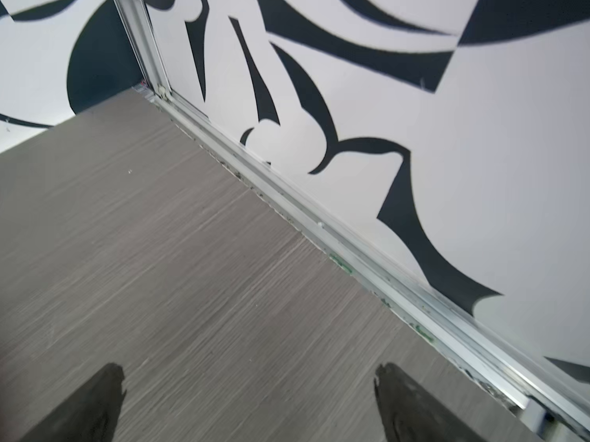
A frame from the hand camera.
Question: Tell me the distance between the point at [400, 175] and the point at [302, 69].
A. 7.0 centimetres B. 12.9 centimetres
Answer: B

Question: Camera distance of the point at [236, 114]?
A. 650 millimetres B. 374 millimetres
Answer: B

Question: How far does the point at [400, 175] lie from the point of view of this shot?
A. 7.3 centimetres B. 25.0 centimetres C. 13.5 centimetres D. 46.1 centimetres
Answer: B

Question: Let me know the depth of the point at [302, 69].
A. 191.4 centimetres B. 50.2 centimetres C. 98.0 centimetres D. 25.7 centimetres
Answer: D

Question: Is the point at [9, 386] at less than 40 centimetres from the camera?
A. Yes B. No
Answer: A

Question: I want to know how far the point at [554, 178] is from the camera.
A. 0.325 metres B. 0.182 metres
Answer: B

